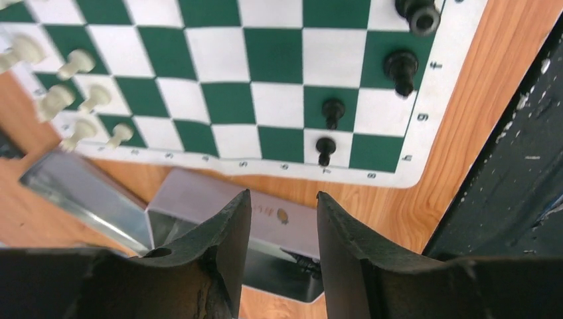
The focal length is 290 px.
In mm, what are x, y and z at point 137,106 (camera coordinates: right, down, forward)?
(-122, -46, 235)

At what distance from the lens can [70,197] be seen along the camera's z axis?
0.36 metres

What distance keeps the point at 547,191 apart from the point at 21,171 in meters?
0.54

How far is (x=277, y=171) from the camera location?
25.8cm

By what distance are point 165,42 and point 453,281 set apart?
0.682 feet

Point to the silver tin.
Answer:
(219, 200)

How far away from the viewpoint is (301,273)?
355 millimetres

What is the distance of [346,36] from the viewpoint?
16.6 cm

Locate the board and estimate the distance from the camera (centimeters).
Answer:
(275,53), 18.2 centimeters

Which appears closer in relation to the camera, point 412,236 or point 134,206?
point 412,236

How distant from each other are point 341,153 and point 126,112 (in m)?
0.18

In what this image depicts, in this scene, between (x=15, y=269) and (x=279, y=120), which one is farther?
(x=279, y=120)

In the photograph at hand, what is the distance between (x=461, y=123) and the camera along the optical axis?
0.632 ft

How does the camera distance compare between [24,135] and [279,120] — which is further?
[24,135]

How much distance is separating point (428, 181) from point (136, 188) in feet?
0.99

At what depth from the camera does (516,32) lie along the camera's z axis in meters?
0.15

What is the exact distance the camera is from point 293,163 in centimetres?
24.8

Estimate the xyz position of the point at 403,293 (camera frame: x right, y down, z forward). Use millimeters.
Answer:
(20, 22, 47)

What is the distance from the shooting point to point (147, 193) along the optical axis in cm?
32.8
